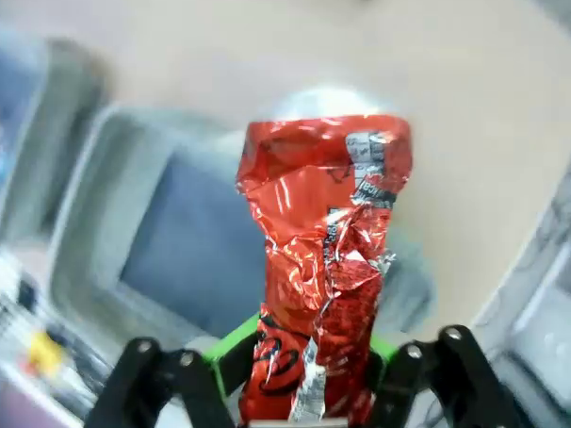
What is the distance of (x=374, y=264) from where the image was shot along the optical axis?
0.106 m

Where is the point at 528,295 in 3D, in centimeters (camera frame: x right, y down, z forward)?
(98.7, 32.9, 111.7)

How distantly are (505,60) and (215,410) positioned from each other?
0.371m

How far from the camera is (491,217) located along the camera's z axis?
298 mm

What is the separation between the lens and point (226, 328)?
0.331 metres

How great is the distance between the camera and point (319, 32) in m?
0.283

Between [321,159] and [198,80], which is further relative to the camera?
[198,80]

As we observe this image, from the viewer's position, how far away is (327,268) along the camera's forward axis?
4.12 inches

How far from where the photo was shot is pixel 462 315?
0.317m

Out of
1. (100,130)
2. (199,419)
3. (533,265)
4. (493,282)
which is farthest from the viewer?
(533,265)

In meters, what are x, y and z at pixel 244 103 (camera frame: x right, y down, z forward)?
(-0.038, -0.101, 0.300)

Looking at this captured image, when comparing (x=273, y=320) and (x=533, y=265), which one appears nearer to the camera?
(x=273, y=320)

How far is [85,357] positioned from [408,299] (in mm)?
565

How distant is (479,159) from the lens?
291 mm

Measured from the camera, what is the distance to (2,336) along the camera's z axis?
53.9 centimetres

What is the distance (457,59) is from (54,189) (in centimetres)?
41.1

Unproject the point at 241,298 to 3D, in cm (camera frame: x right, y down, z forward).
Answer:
(-4.3, 8.2, 32.3)

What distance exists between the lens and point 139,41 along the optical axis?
0.296 metres

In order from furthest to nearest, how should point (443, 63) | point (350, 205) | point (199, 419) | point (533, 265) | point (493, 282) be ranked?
1. point (533, 265)
2. point (493, 282)
3. point (443, 63)
4. point (350, 205)
5. point (199, 419)

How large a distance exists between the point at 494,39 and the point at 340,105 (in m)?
0.181

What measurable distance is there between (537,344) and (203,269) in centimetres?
134.3

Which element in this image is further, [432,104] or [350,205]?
[432,104]

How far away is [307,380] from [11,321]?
2.443ft
